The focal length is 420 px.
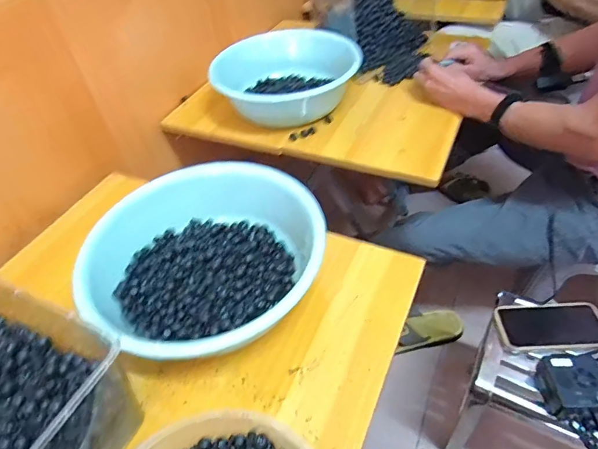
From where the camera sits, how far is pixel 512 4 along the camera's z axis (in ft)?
4.604

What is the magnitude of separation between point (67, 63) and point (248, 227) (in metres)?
0.428

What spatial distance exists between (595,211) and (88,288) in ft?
2.688

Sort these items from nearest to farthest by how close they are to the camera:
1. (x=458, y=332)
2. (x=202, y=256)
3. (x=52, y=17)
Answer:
(x=202, y=256)
(x=52, y=17)
(x=458, y=332)

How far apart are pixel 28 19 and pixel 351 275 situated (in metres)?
0.635

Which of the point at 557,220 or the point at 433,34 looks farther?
the point at 433,34

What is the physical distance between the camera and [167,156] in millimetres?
951

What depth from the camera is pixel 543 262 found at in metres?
0.784

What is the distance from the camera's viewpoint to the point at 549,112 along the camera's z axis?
0.682m

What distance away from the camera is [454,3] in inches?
47.73

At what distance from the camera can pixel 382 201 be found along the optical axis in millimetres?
1360

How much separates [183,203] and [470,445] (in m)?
0.760

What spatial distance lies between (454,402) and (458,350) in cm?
13.1

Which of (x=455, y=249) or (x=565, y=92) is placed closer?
(x=455, y=249)

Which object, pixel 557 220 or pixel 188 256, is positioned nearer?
pixel 188 256

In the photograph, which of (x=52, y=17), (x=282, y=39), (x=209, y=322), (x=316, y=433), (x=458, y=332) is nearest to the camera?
(x=316, y=433)

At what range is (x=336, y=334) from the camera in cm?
53.1

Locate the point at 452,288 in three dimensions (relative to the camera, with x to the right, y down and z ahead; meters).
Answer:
(0.382, 0.160, 1.041)

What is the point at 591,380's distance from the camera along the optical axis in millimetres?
597

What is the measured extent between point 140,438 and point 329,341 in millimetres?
236

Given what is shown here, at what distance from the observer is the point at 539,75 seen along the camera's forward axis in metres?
0.941

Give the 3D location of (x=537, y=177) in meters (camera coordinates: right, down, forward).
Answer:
(0.524, -0.104, 0.920)

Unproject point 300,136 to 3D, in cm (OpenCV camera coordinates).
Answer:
(0.2, -17.1, 81.7)
